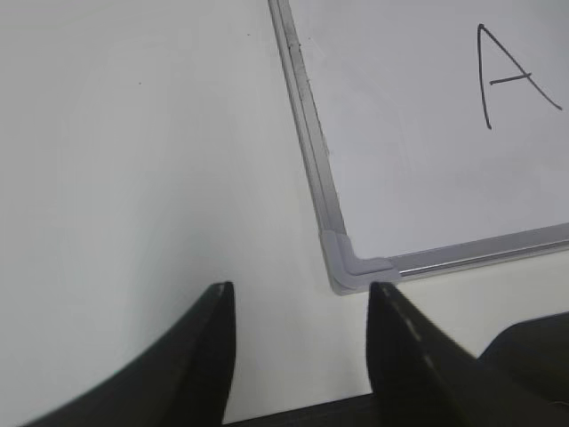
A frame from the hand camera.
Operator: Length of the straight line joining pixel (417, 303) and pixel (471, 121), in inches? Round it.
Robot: Around 6 inches.
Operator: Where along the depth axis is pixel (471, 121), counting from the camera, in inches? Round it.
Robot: Roughly 14 inches.
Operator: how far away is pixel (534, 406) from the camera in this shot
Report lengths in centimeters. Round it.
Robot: It's 6 centimeters away.
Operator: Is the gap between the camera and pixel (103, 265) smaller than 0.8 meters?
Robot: yes
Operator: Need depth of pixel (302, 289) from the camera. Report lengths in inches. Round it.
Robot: Maybe 13 inches.
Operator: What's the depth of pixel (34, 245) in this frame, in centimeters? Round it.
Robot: Roughly 35 centimeters.
